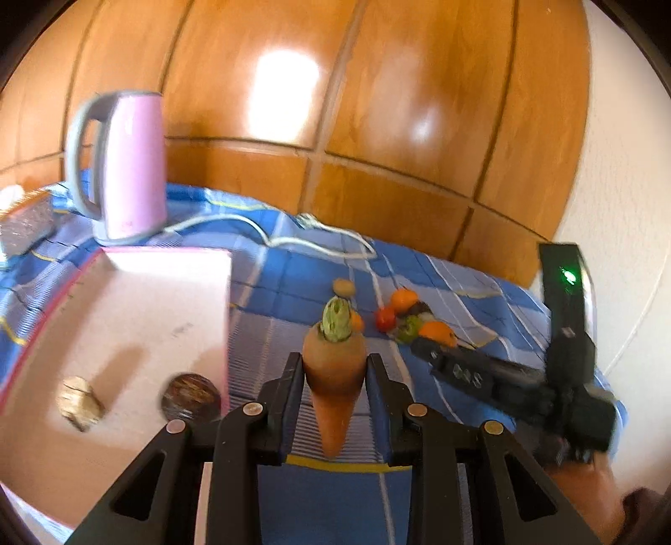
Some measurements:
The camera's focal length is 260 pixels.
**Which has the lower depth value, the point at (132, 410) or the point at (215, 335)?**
The point at (132, 410)

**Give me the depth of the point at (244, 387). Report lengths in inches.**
7.1 inches

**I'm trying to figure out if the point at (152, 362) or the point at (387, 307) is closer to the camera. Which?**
The point at (152, 362)

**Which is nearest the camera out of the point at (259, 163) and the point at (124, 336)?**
The point at (124, 336)

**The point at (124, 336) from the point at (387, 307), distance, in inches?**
11.2 inches

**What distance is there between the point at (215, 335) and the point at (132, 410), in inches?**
4.1 inches

